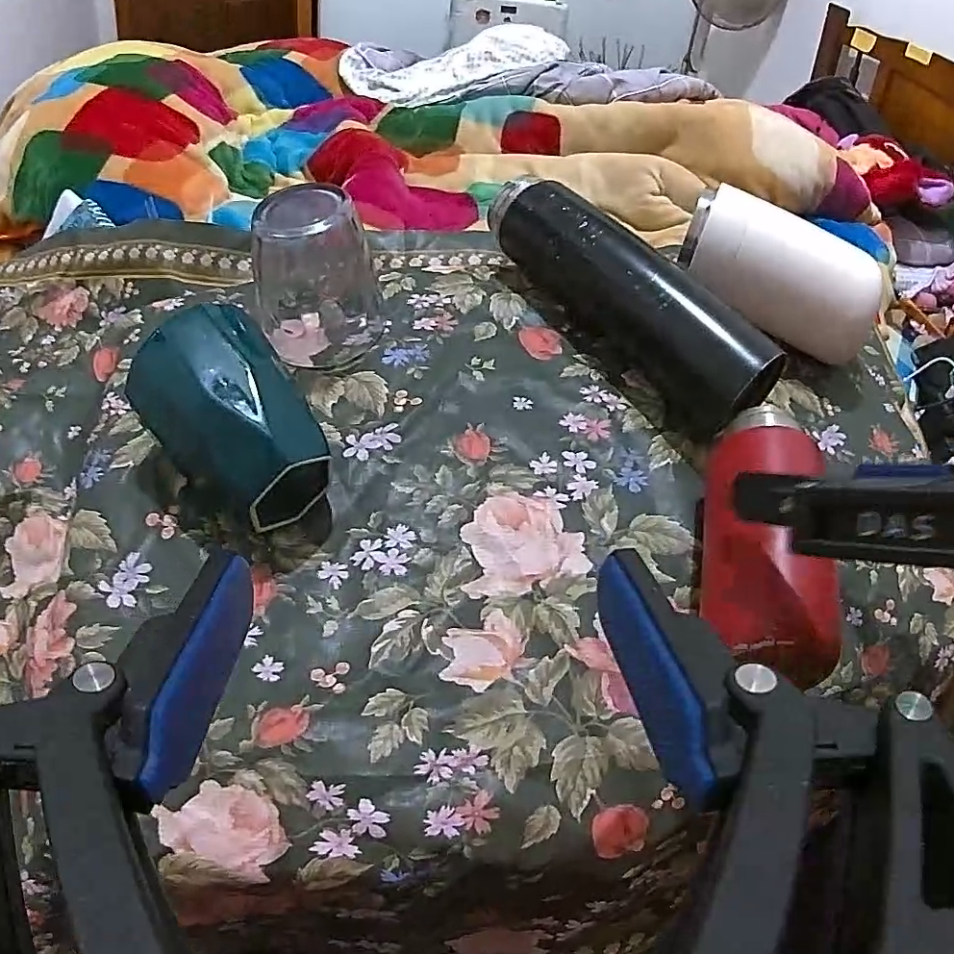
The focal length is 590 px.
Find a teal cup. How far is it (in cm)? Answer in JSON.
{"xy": [234, 414], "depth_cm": 22.3}
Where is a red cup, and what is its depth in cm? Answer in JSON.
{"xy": [763, 548], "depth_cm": 18.9}
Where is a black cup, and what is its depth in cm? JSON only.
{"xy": [628, 308], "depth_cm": 29.8}
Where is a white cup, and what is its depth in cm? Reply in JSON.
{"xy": [782, 269], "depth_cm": 30.9}
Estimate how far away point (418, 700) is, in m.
0.203
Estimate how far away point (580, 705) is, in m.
0.201
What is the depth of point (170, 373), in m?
0.229
